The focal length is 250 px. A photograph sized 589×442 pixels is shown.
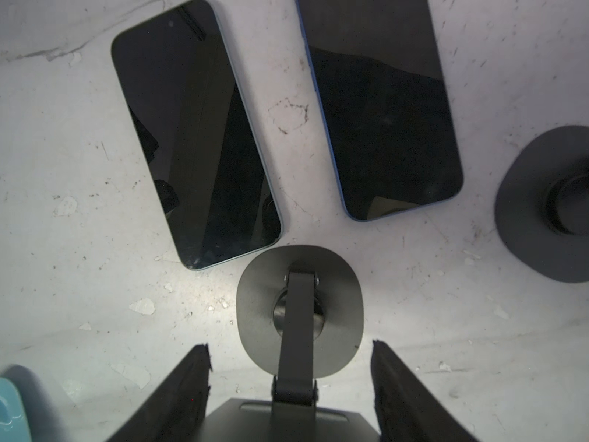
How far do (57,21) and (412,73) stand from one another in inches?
9.19

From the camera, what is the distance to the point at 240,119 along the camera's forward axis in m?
0.15

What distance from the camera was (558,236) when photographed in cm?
15.2

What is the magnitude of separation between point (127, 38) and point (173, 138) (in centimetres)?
6.4

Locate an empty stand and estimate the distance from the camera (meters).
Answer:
(336, 306), 0.162 meters

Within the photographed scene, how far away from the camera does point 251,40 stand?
0.507 ft

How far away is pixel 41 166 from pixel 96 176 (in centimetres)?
4.1

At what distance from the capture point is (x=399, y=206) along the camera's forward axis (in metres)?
0.15

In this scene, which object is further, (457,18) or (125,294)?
(125,294)

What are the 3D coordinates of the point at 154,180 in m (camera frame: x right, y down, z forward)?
(-0.091, -0.025, 0.158)

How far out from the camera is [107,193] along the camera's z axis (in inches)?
6.54

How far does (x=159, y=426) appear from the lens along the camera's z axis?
62mm

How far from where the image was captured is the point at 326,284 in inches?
6.34

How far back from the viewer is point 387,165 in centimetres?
14.9

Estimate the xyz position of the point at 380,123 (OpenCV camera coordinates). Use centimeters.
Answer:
(5.1, -5.4, 14.7)

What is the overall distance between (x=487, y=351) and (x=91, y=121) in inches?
11.57
